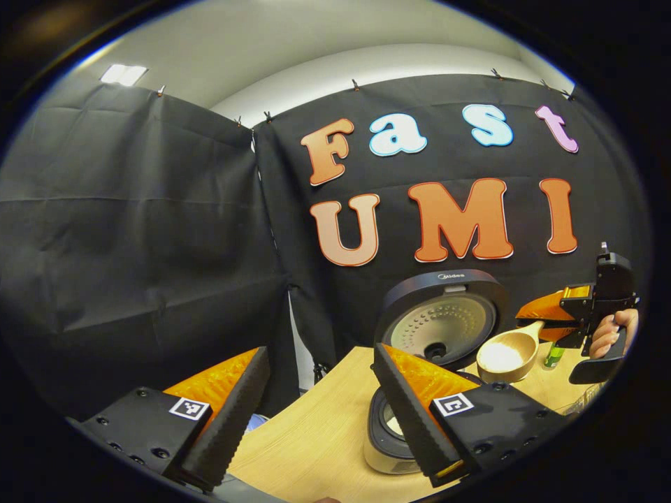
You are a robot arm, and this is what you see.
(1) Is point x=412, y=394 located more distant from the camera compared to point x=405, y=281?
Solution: Nope.
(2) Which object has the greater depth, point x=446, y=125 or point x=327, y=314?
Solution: Point x=327, y=314.
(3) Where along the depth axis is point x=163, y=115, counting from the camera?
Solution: 50.9 centimetres.
